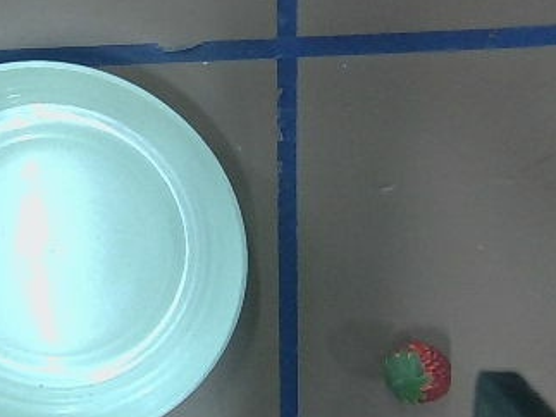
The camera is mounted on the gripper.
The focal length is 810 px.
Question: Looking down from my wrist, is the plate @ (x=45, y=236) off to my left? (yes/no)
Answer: yes

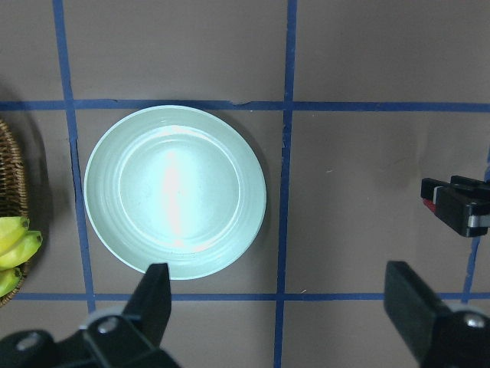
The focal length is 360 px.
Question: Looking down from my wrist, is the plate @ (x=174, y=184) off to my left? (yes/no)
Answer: yes

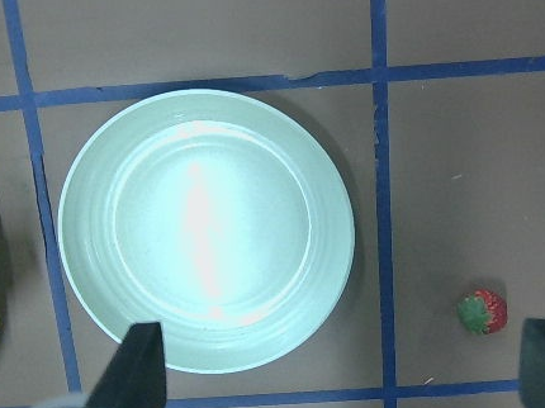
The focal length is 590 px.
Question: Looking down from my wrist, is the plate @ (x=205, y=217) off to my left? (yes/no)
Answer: yes

